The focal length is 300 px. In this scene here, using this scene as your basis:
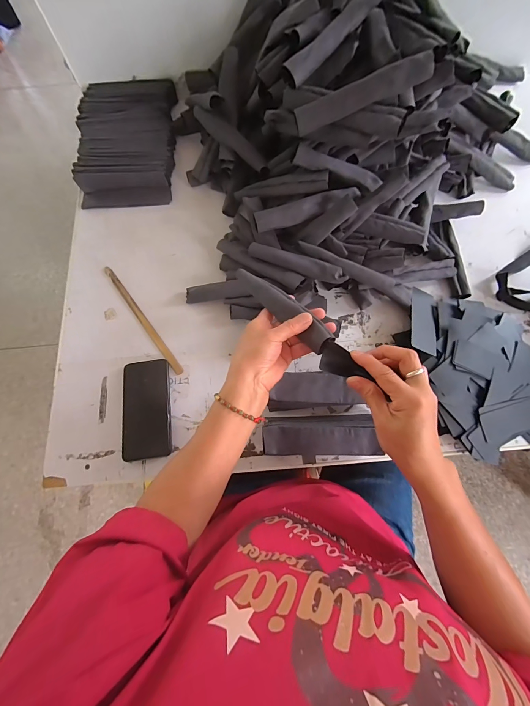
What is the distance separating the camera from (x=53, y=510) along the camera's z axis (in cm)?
118.8

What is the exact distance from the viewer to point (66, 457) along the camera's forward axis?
49.6 centimetres

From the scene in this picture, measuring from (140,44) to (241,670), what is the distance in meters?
1.011

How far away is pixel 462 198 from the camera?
0.639 m

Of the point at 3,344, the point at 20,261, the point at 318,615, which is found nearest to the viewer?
the point at 318,615

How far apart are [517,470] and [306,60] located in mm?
1497

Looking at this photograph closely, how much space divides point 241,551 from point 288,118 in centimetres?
61.1

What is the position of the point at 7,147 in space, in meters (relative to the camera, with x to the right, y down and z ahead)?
(-1.492, -1.193, 1.737)

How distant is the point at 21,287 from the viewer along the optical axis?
147.6cm

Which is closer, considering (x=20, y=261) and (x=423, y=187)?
(x=423, y=187)

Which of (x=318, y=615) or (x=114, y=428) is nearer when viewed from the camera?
(x=318, y=615)

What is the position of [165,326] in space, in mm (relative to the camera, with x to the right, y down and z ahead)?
(-185, -50, 561)

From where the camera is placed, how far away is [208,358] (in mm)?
539

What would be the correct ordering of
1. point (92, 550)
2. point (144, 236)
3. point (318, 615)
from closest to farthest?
point (318, 615), point (92, 550), point (144, 236)

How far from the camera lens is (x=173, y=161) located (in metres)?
0.676

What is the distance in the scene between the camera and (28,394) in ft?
4.308

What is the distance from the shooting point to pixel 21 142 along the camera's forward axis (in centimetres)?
173.3

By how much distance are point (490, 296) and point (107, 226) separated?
0.787 meters

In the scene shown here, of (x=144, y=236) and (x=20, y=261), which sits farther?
(x=20, y=261)

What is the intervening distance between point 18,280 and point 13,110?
1.213 meters

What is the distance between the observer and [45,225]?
156.8 cm

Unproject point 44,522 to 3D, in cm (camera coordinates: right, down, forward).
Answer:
(-86.1, 66.4, 117.1)

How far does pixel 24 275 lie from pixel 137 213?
1.268 metres
